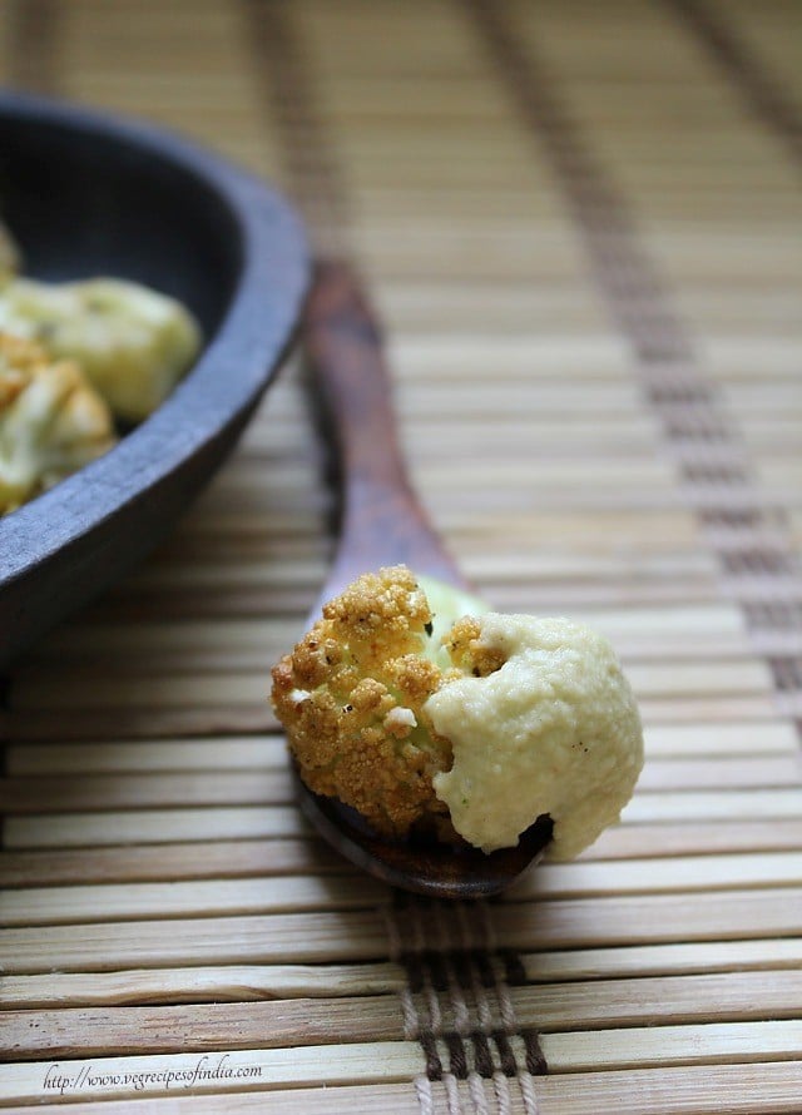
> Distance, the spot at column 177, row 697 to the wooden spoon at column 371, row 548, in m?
approx. 0.031m
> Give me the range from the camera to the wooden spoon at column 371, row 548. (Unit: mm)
approx. 239mm
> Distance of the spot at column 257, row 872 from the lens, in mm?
approx. 214mm
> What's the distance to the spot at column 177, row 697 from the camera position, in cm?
approx. 23.7cm
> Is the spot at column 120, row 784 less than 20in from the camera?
yes
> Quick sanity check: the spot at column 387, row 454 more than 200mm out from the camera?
yes
